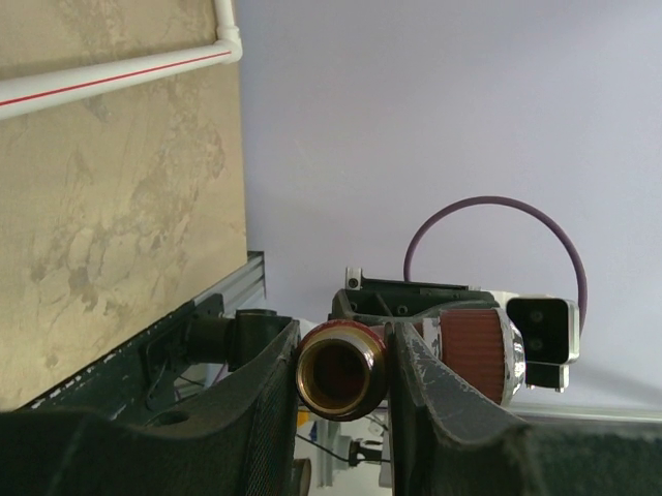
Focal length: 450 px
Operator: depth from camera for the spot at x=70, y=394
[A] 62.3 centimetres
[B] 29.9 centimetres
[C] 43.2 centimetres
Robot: C
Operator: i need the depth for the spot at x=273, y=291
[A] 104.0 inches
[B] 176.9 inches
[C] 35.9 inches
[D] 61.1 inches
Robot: C
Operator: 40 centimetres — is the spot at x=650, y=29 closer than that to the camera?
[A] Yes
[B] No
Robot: B
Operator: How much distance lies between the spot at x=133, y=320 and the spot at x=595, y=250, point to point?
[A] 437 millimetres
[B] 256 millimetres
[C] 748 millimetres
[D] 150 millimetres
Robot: C
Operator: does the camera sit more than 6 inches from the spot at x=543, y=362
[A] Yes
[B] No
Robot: A
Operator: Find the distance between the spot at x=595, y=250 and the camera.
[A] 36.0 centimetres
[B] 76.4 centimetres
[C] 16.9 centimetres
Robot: B
